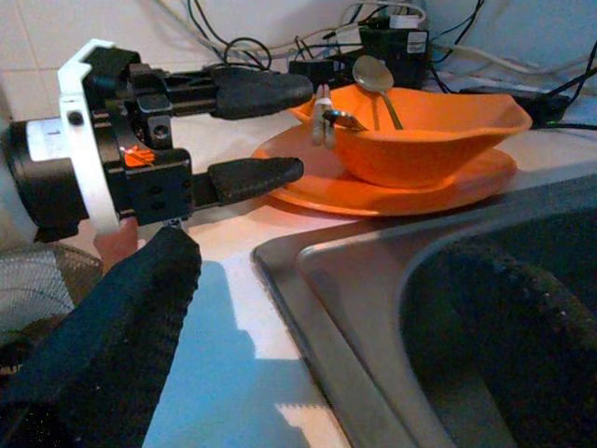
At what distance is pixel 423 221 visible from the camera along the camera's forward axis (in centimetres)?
26.0

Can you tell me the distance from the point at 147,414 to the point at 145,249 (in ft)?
0.112

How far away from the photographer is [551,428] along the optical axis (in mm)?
66

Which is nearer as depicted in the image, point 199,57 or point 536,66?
point 536,66

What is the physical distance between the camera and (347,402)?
141mm

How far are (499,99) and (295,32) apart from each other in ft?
1.843

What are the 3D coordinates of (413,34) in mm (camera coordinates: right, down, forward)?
(200, -322, 642)

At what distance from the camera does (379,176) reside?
0.950ft

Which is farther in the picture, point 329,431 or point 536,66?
point 536,66

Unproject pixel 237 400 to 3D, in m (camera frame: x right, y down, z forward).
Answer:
(-0.024, 0.071, 0.146)

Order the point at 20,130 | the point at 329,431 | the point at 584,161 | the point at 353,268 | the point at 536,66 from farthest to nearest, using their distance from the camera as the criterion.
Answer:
1. the point at 536,66
2. the point at 584,161
3. the point at 353,268
4. the point at 20,130
5. the point at 329,431

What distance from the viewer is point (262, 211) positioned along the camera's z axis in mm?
280

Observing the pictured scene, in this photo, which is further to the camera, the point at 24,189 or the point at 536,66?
the point at 536,66

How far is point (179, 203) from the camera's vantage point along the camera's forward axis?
18.7 cm

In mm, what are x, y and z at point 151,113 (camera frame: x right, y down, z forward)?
(-65, -47, 164)

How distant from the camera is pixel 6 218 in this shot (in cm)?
15.1

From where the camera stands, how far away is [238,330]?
17.8 centimetres

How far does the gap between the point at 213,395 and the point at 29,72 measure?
2.408 ft

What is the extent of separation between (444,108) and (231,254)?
0.825 ft

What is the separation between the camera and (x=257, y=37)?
0.752 metres

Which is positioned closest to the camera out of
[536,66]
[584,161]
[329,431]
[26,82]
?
[329,431]

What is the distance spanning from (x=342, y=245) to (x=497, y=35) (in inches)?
20.03

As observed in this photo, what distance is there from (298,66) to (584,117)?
384mm
